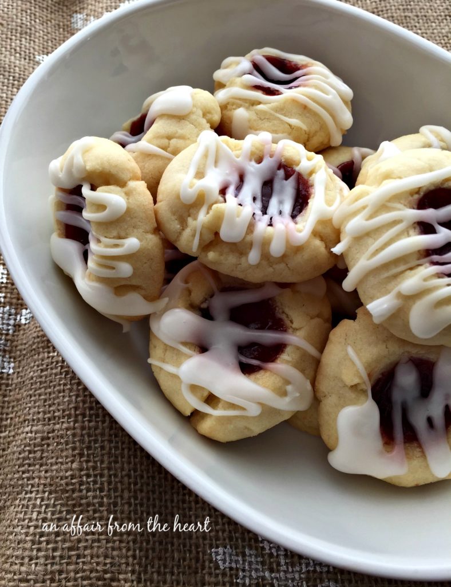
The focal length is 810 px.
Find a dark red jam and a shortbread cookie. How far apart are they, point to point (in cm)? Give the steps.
Dark red jam: pixel (269, 188), depth ≈ 20.8 cm
Shortbread cookie: pixel (252, 208), depth ≈ 20.1 cm
Gap across the image ≈ 0.8 cm
Depth gap = 20.8 - 20.1 = 0.7 cm
Total distance = sqrt(gap across the image^2 + depth gap^2) = sqrt(0.8^2 + 0.7^2) = 1.1 cm
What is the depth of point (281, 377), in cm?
20.7
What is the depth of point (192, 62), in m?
0.249
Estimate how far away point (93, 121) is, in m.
0.238
